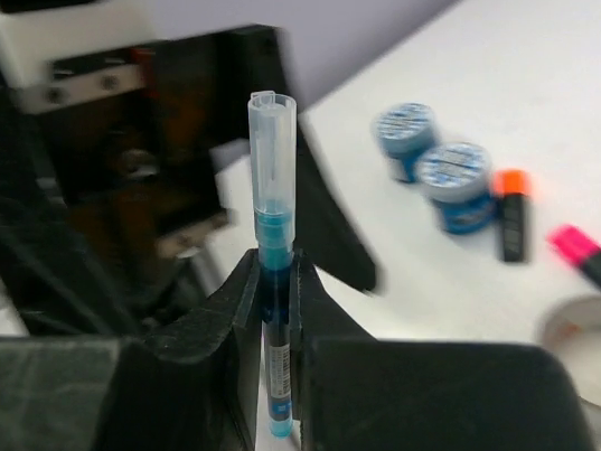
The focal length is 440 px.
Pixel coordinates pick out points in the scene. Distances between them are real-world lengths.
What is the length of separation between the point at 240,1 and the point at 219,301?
65.3cm

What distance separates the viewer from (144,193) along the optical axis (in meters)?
0.179

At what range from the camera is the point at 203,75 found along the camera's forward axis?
0.179 meters

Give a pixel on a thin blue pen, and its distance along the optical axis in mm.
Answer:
[273,197], 111 mm

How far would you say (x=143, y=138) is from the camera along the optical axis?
0.177 meters

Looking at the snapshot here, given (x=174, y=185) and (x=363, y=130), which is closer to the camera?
(x=174, y=185)

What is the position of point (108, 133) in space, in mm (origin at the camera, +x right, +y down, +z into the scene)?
(-74, -35, 167)

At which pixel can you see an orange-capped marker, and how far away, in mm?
(510, 215), 416 mm

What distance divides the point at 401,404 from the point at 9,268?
5.97 inches

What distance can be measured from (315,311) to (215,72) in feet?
0.422

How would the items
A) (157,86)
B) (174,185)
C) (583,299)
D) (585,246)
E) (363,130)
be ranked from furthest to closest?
(363,130) > (585,246) > (583,299) > (174,185) > (157,86)

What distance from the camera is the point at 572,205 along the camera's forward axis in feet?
1.348

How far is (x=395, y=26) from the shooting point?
77.1 centimetres

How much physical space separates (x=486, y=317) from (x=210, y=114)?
0.304m

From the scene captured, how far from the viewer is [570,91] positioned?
0.501 m

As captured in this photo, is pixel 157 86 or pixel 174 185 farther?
pixel 174 185

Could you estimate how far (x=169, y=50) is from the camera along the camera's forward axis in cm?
16.7

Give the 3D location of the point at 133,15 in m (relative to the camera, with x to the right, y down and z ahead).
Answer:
(-0.064, -0.081, 0.164)

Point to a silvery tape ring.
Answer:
[599, 354]

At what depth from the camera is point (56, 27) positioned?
151mm
